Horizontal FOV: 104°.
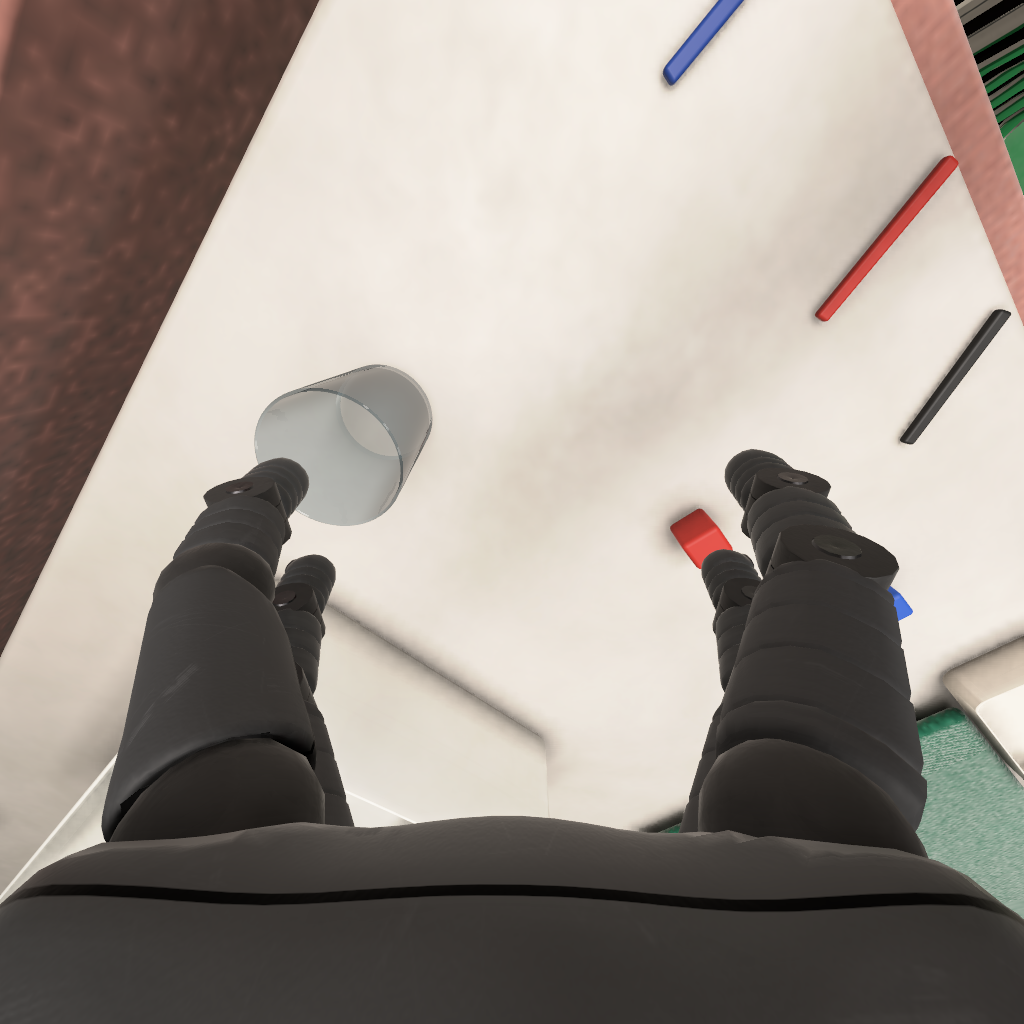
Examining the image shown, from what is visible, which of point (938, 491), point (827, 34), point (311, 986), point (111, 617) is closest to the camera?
point (311, 986)

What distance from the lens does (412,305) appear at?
34.3cm

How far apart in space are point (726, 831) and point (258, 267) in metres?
0.440

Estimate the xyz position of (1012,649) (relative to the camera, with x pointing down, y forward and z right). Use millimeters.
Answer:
(175, 510, 639)

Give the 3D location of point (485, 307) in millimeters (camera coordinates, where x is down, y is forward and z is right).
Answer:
(-176, 343, -23)

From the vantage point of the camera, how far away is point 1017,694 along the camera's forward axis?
1.843ft

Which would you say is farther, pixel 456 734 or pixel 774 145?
pixel 456 734

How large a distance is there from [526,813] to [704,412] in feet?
1.708

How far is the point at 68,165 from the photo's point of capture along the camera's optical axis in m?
0.383

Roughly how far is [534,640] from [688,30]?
1.844 ft

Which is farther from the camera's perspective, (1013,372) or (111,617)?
(111,617)

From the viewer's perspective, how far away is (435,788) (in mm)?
441

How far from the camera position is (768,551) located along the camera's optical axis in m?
0.083

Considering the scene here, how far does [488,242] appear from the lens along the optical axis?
0.321 m

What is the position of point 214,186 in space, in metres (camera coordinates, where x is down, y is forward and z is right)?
(-0.440, 0.540, -0.402)

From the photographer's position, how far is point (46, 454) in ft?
2.088

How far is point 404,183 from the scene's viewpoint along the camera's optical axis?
30.4 cm

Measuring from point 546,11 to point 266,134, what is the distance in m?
0.211

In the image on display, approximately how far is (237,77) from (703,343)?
1.996ft

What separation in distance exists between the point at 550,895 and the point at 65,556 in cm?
69.4

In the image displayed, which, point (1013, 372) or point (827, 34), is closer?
point (827, 34)

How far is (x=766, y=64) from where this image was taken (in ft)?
0.891

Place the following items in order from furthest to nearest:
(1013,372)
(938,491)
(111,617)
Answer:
(111,617), (938,491), (1013,372)
